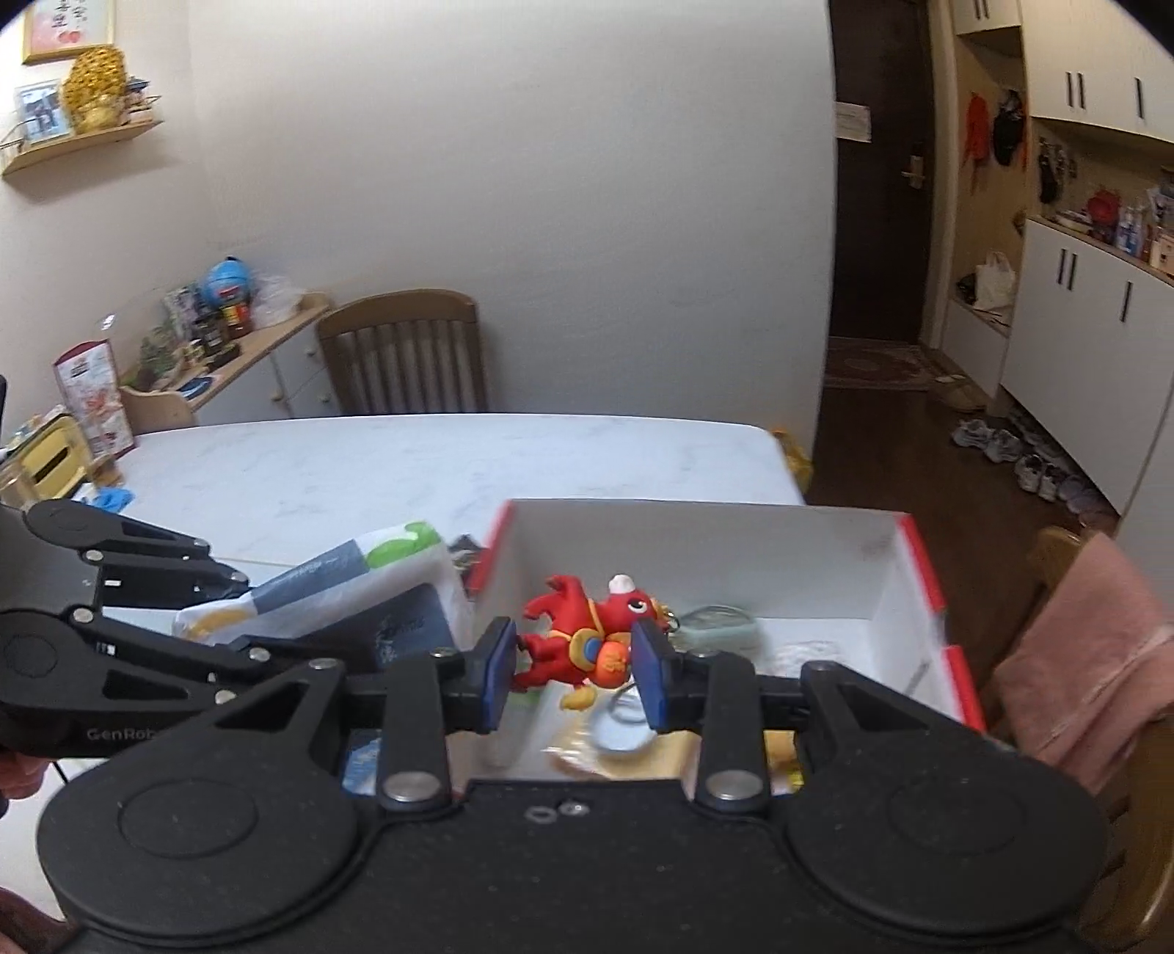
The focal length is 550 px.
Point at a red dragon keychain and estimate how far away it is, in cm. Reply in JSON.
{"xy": [585, 650], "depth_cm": 14.4}
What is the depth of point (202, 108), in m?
0.946
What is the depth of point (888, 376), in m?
2.349
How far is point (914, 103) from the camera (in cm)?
183.0
